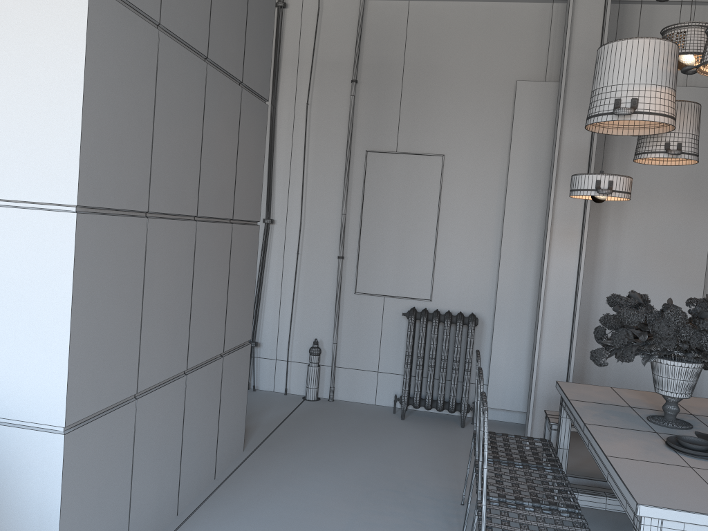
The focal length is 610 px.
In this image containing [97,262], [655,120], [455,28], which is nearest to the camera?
[97,262]

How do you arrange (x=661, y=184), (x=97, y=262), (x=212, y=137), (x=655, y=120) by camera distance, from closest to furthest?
(x=97, y=262) < (x=655, y=120) < (x=212, y=137) < (x=661, y=184)

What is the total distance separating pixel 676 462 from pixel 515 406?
2.95m

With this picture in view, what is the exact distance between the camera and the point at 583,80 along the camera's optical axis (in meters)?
4.72

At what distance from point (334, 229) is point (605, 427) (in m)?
3.38

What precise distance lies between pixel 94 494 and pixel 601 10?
4665mm

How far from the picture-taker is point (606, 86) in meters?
2.95

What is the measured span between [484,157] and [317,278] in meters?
1.89

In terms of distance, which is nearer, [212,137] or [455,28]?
[212,137]

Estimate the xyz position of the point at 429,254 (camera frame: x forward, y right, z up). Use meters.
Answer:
(5.59, 0.69, 0.10)

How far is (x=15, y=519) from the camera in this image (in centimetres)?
232

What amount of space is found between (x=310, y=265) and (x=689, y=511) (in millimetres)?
4177

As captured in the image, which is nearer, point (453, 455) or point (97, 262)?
point (97, 262)

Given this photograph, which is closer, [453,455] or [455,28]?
[453,455]

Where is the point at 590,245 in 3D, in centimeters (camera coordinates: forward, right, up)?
(519, 201, 17)

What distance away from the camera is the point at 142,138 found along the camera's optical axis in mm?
2618

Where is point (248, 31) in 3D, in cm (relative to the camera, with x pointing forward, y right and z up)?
(370, -64, 141)

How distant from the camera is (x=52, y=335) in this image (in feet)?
7.41

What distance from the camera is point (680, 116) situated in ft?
10.5

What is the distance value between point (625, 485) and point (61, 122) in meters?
2.39

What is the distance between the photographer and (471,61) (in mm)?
5469

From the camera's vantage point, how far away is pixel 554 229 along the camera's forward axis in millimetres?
4807

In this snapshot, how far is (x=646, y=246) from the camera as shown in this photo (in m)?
5.12
